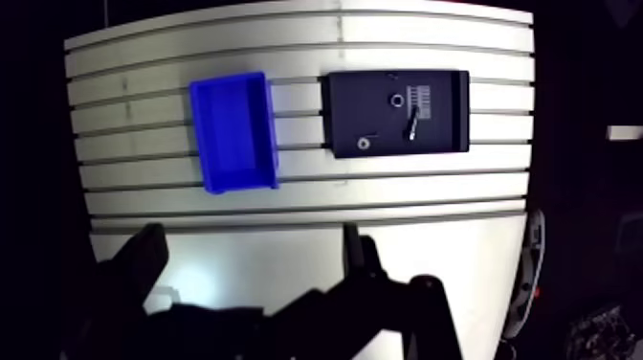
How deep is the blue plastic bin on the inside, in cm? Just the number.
7.1
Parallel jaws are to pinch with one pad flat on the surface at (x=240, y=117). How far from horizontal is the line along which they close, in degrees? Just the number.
89
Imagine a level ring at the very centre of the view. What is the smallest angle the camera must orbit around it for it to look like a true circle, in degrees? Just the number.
15
